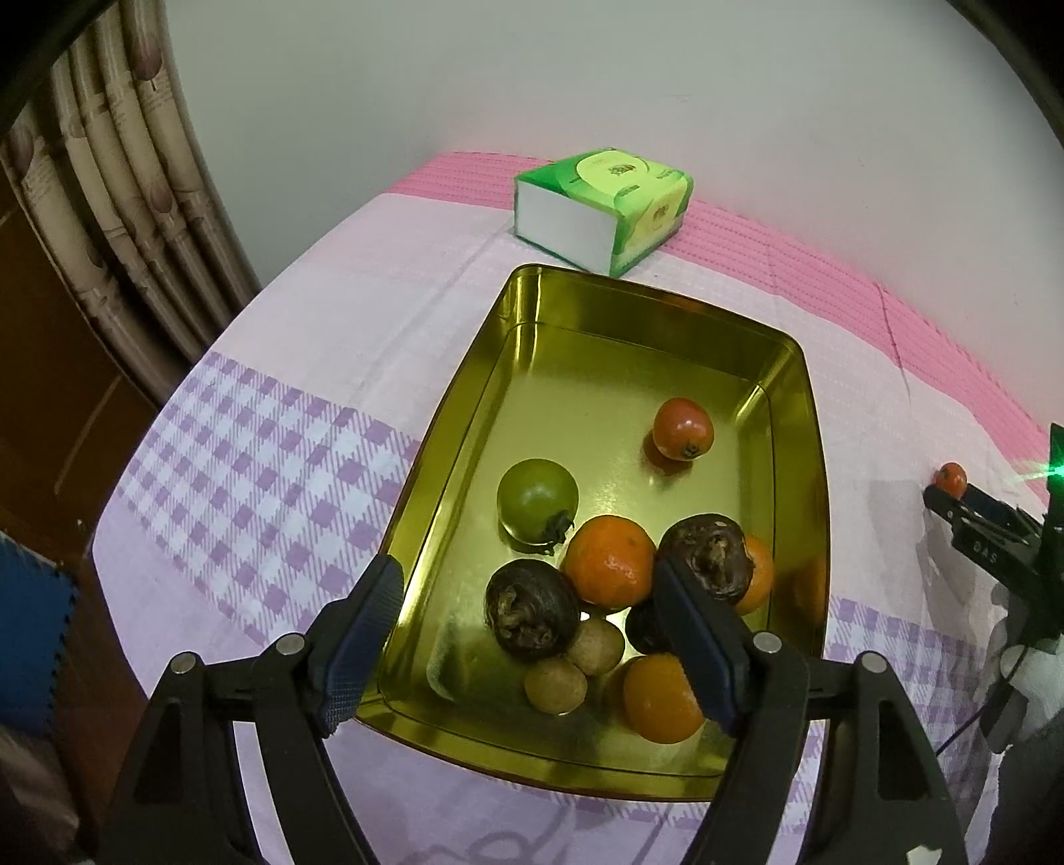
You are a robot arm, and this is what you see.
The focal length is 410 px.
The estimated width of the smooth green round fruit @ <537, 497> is 3.4 cm.
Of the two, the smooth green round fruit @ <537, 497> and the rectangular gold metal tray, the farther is the rectangular gold metal tray.
